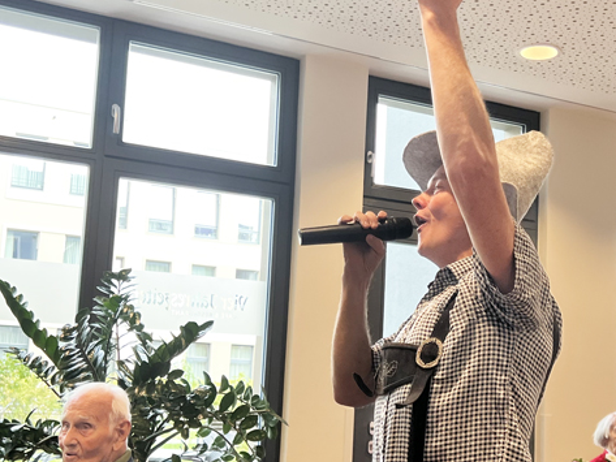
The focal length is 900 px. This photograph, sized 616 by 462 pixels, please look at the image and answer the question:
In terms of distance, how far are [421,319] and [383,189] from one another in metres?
3.94

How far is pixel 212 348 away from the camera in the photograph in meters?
4.76

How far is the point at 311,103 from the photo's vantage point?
493cm

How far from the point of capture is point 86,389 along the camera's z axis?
319cm

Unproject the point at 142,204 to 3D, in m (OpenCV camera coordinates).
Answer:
(-0.83, -0.13, 4.74)

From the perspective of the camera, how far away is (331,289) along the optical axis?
4.88 meters

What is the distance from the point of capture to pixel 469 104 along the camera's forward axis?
3.87 feet

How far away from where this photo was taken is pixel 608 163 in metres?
5.72

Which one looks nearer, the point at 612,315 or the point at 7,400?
the point at 7,400

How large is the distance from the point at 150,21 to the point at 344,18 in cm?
104

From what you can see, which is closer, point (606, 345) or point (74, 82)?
point (74, 82)

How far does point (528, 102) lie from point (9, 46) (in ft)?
9.66

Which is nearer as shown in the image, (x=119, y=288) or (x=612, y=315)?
(x=119, y=288)

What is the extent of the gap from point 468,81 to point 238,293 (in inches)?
147

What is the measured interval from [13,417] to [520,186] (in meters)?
3.47

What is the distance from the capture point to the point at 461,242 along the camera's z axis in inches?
53.9

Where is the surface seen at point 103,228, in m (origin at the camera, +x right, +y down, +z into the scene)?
(-1.00, -0.01, 4.63)

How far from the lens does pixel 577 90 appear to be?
17.0 ft

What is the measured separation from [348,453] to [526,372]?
3722 mm

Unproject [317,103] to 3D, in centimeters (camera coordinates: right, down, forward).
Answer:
(5, -69, 495)

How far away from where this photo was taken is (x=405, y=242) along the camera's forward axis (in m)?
5.42

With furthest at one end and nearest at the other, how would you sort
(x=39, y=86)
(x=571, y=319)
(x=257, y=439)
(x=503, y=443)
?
(x=571, y=319) > (x=39, y=86) > (x=257, y=439) > (x=503, y=443)

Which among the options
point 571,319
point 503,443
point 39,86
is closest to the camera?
point 503,443
